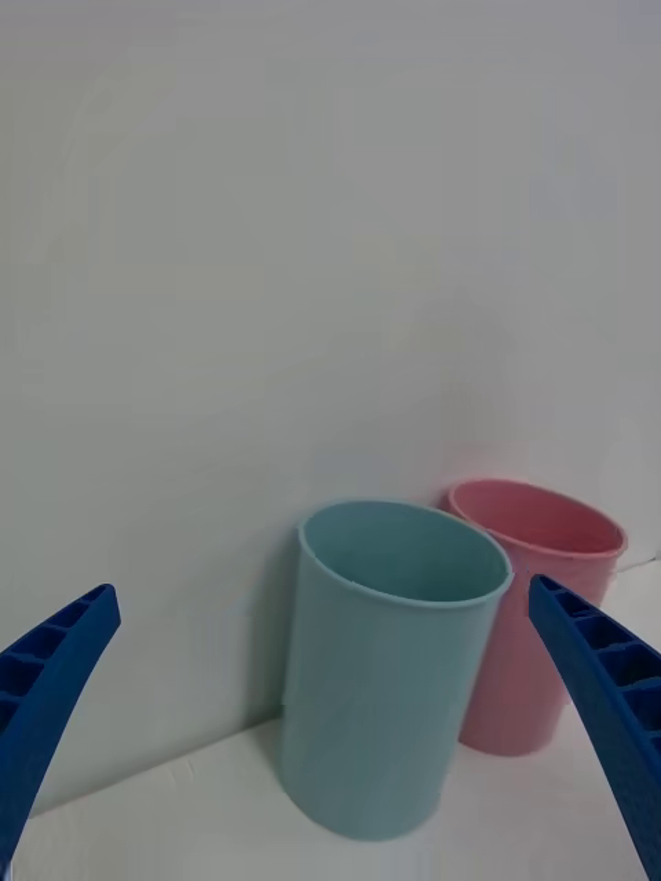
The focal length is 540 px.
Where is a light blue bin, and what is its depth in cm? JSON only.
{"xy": [387, 675], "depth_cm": 36.7}
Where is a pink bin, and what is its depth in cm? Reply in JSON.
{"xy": [552, 530], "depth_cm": 58.4}
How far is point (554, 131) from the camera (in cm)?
49.4
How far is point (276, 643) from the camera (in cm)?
49.5
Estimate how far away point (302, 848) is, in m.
0.403
